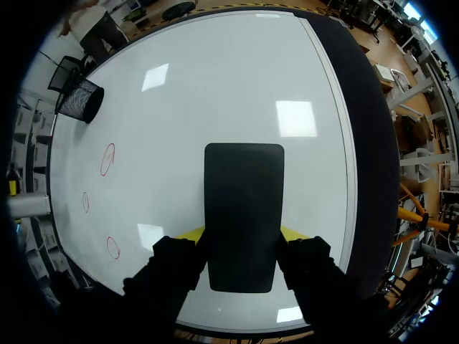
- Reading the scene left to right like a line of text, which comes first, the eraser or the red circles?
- the red circles
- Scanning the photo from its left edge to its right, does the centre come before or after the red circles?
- after
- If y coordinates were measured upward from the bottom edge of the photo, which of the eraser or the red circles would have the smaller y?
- the eraser
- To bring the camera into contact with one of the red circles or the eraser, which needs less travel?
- the eraser
